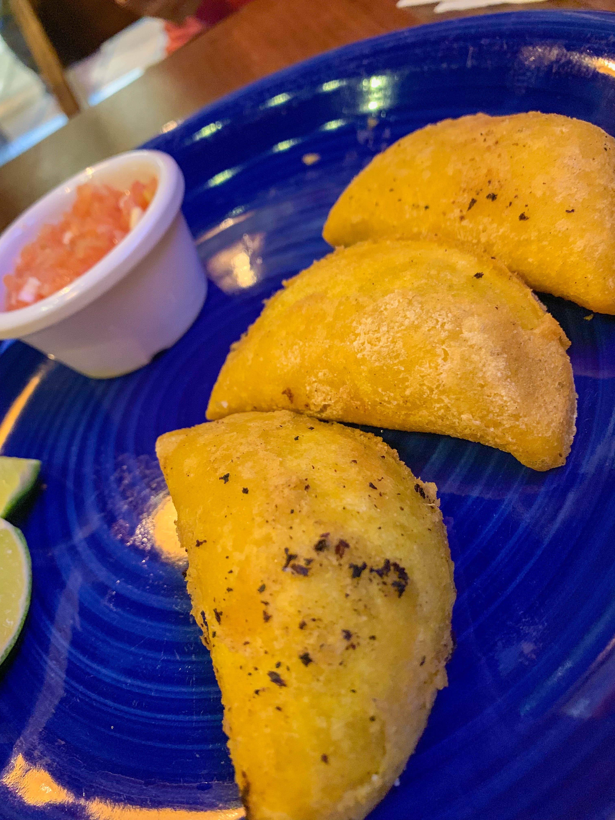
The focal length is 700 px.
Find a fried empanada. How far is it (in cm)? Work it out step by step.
Position in the image: (411, 352)
Edges: (247, 332), (571, 371)
Size in pixels = sqrt((571 - 247)^2 + (371 - 332)^2) = 326 px
Real size: about 9.5 cm
Depth = focal length * real size / size in pixels = 700 * 9.5 / 326 = 20.4 cm
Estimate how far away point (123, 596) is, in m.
0.22
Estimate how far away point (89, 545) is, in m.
0.23
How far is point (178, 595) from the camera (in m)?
0.21
